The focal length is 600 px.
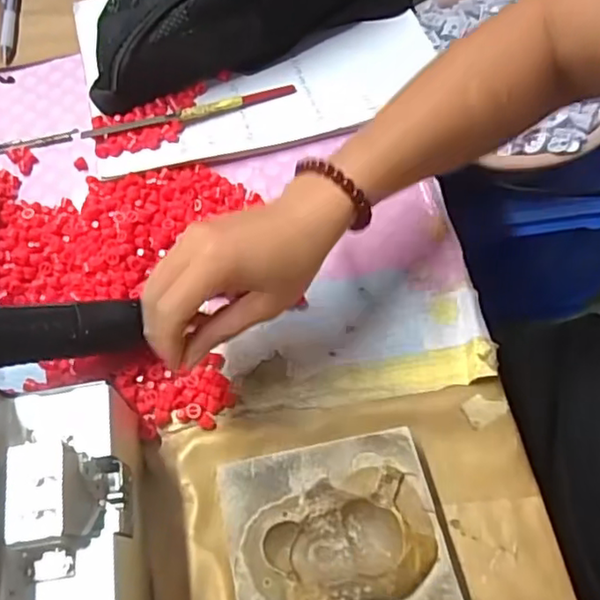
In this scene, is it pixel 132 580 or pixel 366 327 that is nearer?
pixel 132 580

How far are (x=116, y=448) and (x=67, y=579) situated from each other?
8.7 centimetres

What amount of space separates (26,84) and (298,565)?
474mm

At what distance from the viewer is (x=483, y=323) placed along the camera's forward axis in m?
0.42

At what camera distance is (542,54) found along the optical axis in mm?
356

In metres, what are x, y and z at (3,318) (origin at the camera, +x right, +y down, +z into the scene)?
(-0.171, 0.011, 0.332)

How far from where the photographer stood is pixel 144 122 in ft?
1.59

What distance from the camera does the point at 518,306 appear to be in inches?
46.77

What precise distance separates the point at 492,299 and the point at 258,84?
78.4 cm

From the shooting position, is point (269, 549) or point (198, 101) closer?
point (269, 549)

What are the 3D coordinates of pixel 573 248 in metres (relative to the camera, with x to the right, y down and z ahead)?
(0.454, -0.089, 1.072)

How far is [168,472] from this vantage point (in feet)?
1.25

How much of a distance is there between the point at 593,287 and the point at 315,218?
0.98 m

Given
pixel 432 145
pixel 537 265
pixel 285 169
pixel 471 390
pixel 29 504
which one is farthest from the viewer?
pixel 537 265

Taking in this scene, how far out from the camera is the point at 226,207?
1.479 feet

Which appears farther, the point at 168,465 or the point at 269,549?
the point at 168,465

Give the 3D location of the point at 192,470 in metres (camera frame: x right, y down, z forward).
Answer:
(-0.068, 0.106, 0.377)

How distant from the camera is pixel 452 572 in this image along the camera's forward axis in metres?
0.34

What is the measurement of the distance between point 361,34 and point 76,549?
0.47m

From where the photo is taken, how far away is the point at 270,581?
334mm

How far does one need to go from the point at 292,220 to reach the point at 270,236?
18mm

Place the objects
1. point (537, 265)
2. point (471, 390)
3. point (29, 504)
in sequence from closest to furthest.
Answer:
point (29, 504) < point (471, 390) < point (537, 265)

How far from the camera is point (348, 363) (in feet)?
1.34
